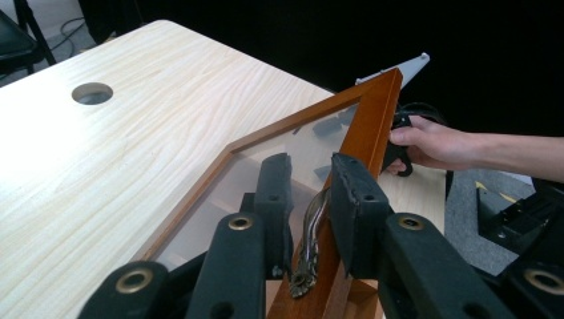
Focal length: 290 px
[request] depth of pixel x=468, y=245
(in cm) Round it. Just the number.
[reply] 126
[request] Need the farther of pixel x=80, y=164 and pixel x=311, y=88 from the camera.
[reply] pixel x=311, y=88
[request] Say which is nearer to the lens: pixel x=488, y=237 or pixel x=204, y=43.
[reply] pixel x=204, y=43
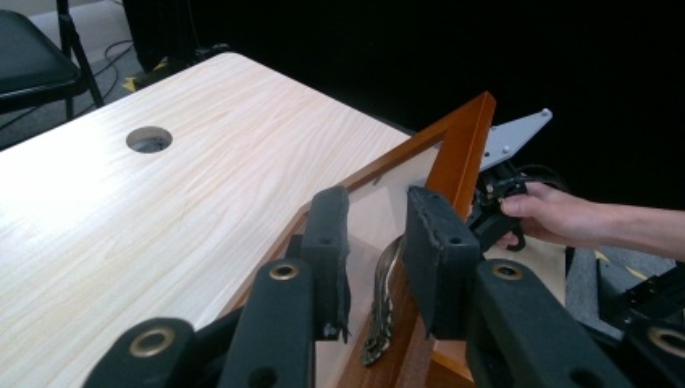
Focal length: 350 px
[request] depth of pixel x=15, y=231
(in cm) Round it. Just the number.
[reply] 31
[request] Need the farther of pixel x=341, y=57 and pixel x=163, y=316 from the camera.
[reply] pixel x=341, y=57
[request] Say which is nearer to the lens: pixel x=25, y=57 or pixel x=165, y=249.
[reply] pixel x=165, y=249
